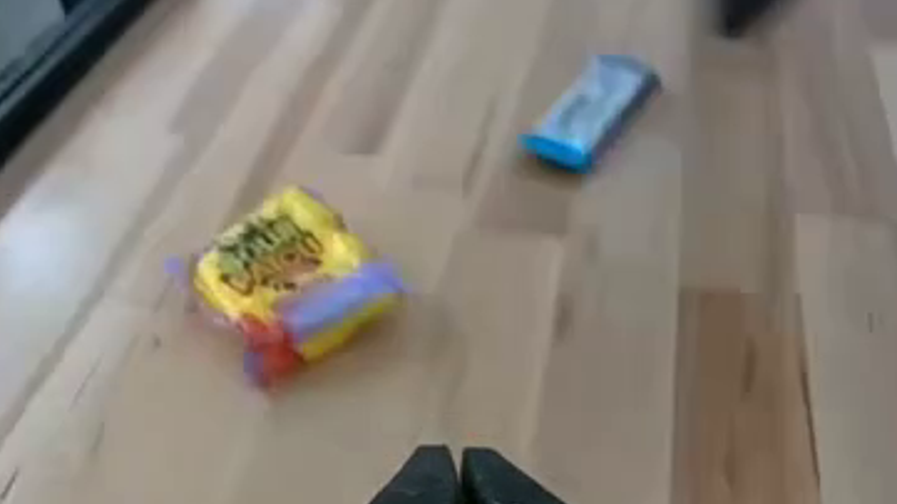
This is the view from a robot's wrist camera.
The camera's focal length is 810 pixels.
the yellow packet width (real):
6.0 cm
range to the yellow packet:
29.7 cm
